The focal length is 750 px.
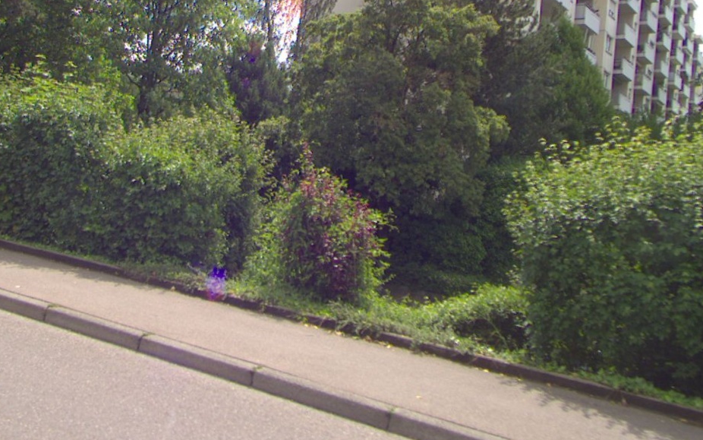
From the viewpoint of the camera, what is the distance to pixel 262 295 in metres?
7.53

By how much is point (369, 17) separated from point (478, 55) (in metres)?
3.80

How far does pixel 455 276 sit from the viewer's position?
2409 cm

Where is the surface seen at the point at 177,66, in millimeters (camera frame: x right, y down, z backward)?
(-5779, -4891, -24070)

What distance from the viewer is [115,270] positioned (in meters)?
8.12

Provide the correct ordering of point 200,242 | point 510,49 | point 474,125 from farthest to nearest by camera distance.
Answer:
point 510,49 > point 474,125 > point 200,242

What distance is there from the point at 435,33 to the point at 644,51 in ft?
161

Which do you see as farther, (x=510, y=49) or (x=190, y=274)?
(x=510, y=49)

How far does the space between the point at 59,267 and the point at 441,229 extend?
56.7 feet

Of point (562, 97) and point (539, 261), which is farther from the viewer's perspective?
point (562, 97)

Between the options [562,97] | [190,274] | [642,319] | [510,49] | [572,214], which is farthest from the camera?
[562,97]

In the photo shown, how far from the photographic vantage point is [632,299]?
21.3 feet

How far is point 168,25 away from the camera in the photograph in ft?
75.7

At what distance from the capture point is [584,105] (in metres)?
35.0

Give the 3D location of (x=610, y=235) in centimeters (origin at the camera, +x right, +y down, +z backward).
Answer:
(212, 11, -674)

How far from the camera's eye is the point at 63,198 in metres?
8.76

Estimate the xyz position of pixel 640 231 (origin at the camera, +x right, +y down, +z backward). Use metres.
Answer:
(2.29, 0.07, -6.59)

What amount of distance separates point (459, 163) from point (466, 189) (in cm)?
146

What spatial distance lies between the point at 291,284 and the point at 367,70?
1404 cm

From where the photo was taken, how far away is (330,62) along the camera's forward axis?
83.3 ft

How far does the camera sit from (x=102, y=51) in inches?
1014

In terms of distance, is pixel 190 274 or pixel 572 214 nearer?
pixel 572 214

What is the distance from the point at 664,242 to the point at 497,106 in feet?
75.4
